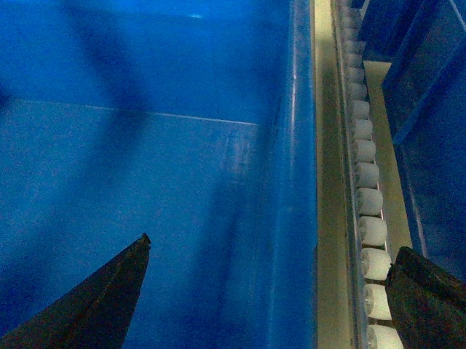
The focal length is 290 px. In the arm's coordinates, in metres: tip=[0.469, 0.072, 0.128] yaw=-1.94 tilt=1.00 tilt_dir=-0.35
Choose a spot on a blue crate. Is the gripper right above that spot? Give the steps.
Blue crate: pixel (424, 86)
Where the gripper would land: (263, 249)
Offset right in the image ≈ 0.188 m
Offset up in the image ≈ 0.215 m
Image right, in the arm's axes = (cos(yaw), sin(yaw)) = (cos(-1.94), sin(-1.94)) = (-0.361, -0.933)
Image up, in the arm's axes = (-sin(yaw), cos(yaw)) = (0.933, -0.361)
Move = offset right × image right + offset up × image up = 0.188 × (-0.361, -0.933) + 0.215 × (0.933, -0.361) = (0.133, -0.253) m
Target = tip + move = (0.469, 0.072) + (0.133, -0.253) = (0.602, -0.181) m
Length of the move = √(0.133² + (-0.253)²) = 0.286 m
Lined up (within 0.02 m)? 0.286 ≥ 0.02, so no
